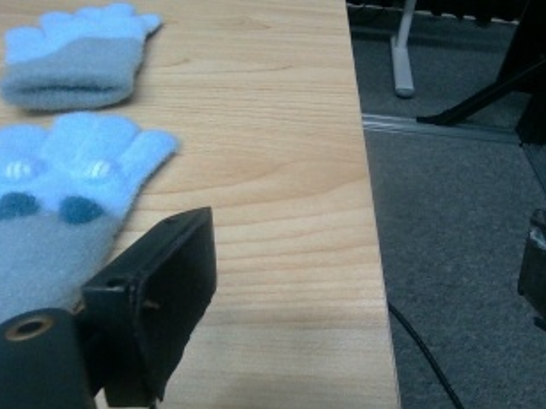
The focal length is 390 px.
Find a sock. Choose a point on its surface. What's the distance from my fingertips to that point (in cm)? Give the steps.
Where the fingertips would meet: pixel (359, 234), depth ≈ 11.2 cm
Sock: pixel (71, 61), depth ≈ 19.8 cm
Forward = object depth - fingertip depth = 19.8 - 11.2 = 8.6 cm
Right of the fingertips ≈ -14.2 cm
Down from the fingertips ≈ -8.5 cm
Straight-line distance = sqrt(forward^2 + right^2 + down^2) = sqrt(8.6^2 + (-14.2)^2 + (-8.5)^2) = 18.7 cm
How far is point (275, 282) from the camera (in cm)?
13.8
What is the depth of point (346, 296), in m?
0.14
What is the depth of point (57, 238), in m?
0.12
